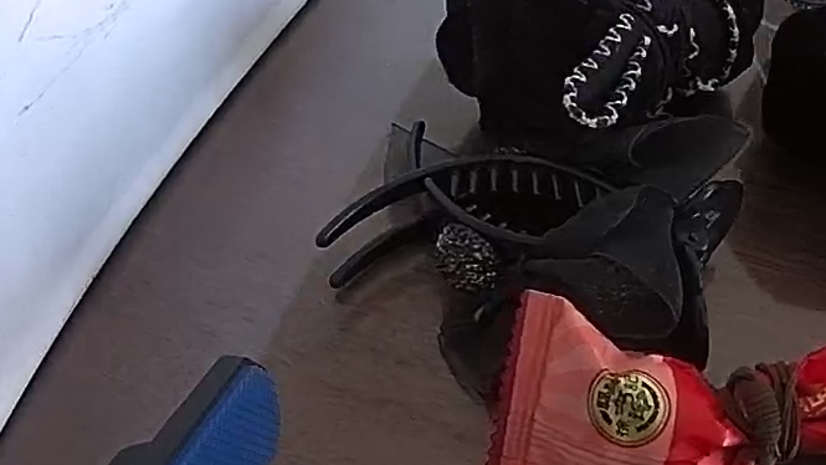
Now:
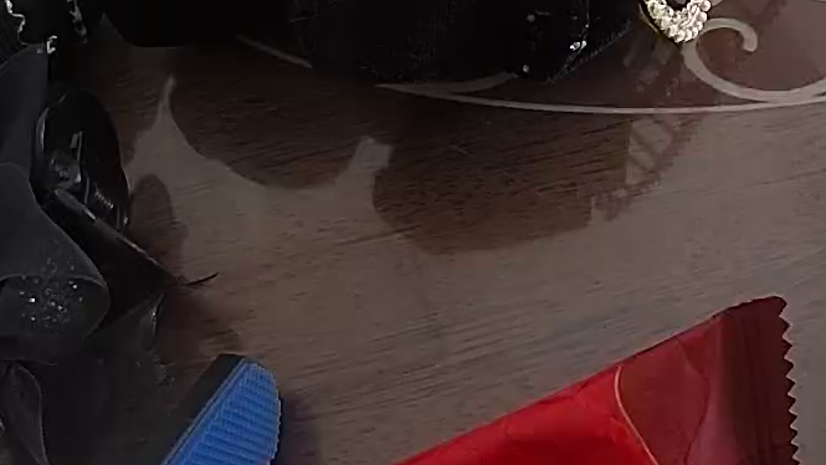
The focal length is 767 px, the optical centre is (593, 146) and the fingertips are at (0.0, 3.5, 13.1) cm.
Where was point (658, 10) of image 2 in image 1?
out of view
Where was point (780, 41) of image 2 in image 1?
out of view
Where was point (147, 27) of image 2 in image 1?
[793, 129]
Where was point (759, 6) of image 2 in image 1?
out of view
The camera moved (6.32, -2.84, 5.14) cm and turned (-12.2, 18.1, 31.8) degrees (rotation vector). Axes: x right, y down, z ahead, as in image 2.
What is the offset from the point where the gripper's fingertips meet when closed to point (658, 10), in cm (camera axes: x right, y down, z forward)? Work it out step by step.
In image 1: out of view, so can't triangulate
Depth by eye: about 13.8 cm
Right of the camera = (x - centre x) * depth / focal length = (658 - 593) * 13.8 / 767 = 1.2 cm
Down from the camera = (y - centre y) * depth / focal length = (10 - 146) * 13.8 / 767 = -2.4 cm
From the fingertips = (right, down, depth) - fingertips = (1.2, -2.4, 13.8) - (0.0, 3.5, 13.1) = (1.2, -5.9, 0.7) cm
Between the fingers? no
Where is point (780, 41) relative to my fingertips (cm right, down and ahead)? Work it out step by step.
In image 1: out of view, so can't triangulate
Depth by eye: about 15.4 cm
Right of the camera: about 3.9 cm
Down from the camera: about -2.2 cm
From the fingertips = (right, down, depth) - fingertips = (3.9, -2.2, 15.4) - (0.0, 3.5, 13.1) = (3.9, -5.7, 2.3) cm
Between the fingers? no
